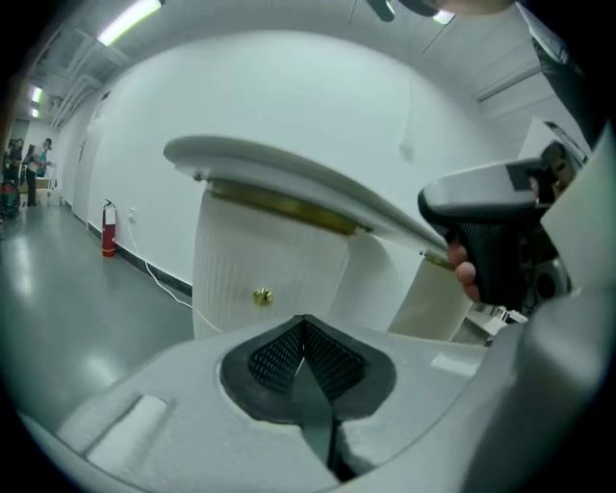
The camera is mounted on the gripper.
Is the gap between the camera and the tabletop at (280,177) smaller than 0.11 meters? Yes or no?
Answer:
no
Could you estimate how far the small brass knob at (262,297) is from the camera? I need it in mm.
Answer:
Roughly 204 millimeters.
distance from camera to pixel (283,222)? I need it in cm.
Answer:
Maybe 19.7 centimeters.
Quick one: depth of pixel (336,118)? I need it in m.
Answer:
Roughly 0.643 meters.
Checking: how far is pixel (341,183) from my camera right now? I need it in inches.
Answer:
5.3 inches or so.
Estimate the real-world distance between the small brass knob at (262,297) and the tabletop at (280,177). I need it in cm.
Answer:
Roughly 16.5 centimeters.
